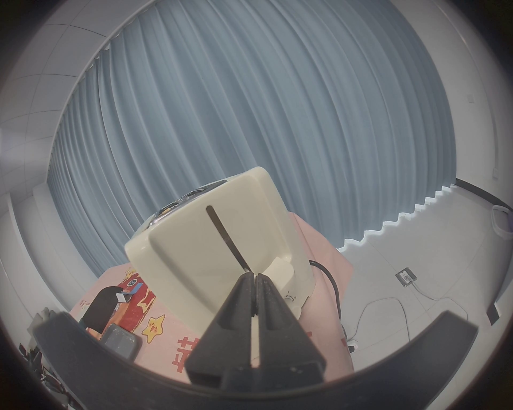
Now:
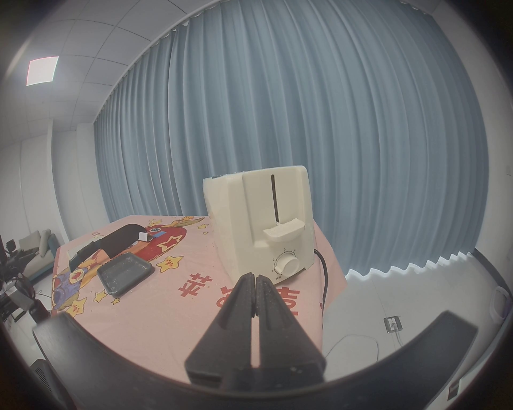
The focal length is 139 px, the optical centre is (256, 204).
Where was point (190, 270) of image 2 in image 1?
[176, 333]
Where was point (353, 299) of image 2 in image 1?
[358, 267]
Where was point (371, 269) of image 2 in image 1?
[365, 232]
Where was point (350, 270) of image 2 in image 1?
[345, 240]
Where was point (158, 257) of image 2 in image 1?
[141, 321]
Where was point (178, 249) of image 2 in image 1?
[157, 306]
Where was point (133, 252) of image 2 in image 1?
[117, 321]
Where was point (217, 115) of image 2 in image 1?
[159, 130]
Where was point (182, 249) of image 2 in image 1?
[162, 304]
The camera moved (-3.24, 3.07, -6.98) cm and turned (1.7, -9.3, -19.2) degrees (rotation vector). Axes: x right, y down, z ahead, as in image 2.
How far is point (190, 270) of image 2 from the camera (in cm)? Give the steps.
Match in image 1: (176, 333)
Lens distortion: too large to triangulate
Depth ≈ 22.9 cm
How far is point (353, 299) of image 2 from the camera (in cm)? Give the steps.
Match in image 1: (358, 267)
Lens distortion: too large to triangulate
Depth ≈ 74.1 cm
